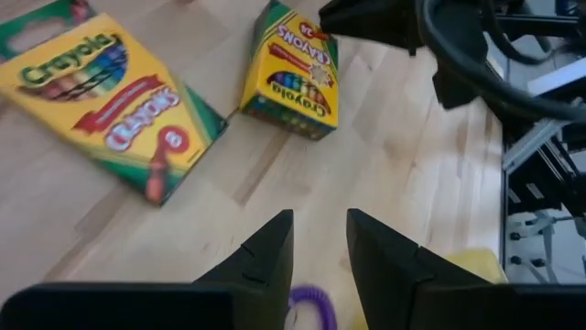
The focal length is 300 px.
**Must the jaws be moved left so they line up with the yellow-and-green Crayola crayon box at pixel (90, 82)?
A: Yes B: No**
A

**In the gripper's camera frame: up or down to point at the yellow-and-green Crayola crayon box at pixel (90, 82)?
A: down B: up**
B

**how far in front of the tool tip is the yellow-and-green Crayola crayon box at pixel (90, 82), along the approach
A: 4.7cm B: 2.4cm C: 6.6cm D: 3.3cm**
C

